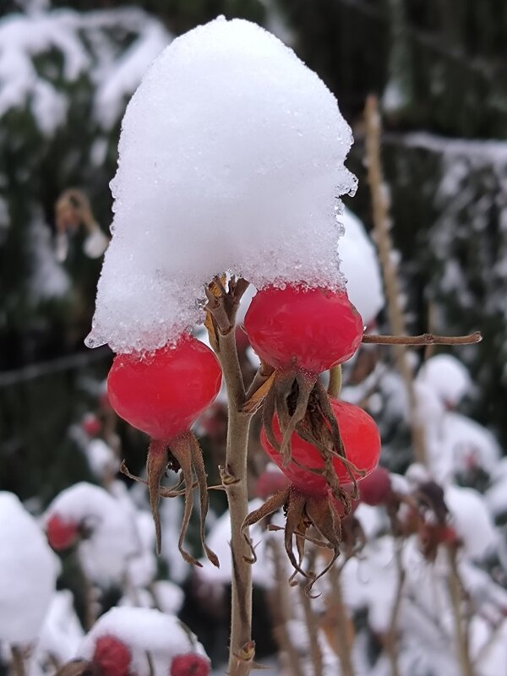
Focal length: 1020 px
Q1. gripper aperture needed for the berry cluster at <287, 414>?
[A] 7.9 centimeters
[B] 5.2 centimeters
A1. [B]

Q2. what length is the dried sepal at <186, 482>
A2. 2.5 centimeters

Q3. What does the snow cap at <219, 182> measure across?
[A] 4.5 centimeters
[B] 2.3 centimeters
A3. [A]

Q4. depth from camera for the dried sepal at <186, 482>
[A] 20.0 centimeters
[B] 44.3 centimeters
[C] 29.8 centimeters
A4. [A]

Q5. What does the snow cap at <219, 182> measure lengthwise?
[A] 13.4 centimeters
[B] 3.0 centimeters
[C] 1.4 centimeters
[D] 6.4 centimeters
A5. [D]

